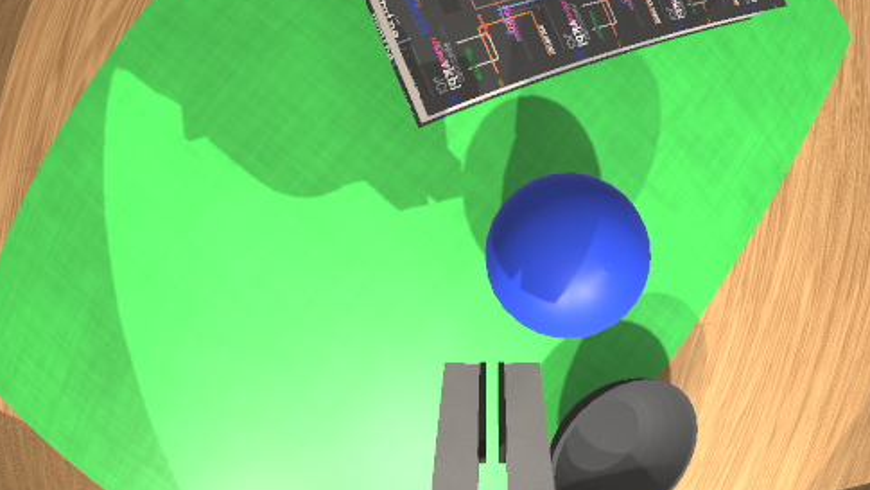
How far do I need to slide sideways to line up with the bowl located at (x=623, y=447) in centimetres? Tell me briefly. I'd say 7.2cm to the right.
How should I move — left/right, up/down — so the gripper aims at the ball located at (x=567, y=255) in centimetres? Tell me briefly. Move the gripper 2.6cm to the right and 2.5cm up.
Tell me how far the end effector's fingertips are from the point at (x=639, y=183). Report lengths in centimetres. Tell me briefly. Estimated at 13.7cm.
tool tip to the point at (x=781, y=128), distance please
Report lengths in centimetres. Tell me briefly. The gap is 24.5cm.
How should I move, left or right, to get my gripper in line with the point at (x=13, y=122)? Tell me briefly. It's left for the point at (x=13, y=122).
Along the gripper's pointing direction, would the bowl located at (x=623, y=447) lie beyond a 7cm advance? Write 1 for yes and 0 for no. 0
